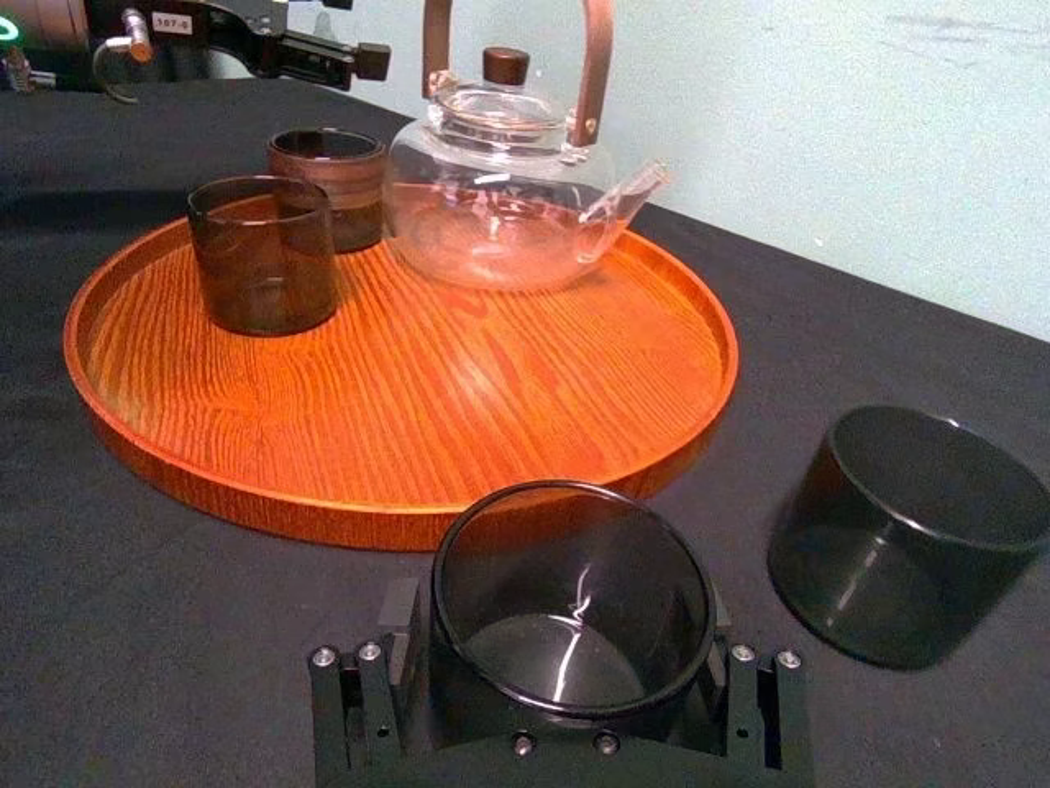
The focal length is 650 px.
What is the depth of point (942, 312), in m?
0.433
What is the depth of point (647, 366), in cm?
33.2
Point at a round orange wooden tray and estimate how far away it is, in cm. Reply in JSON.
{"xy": [409, 378], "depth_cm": 30.5}
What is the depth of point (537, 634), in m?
0.191
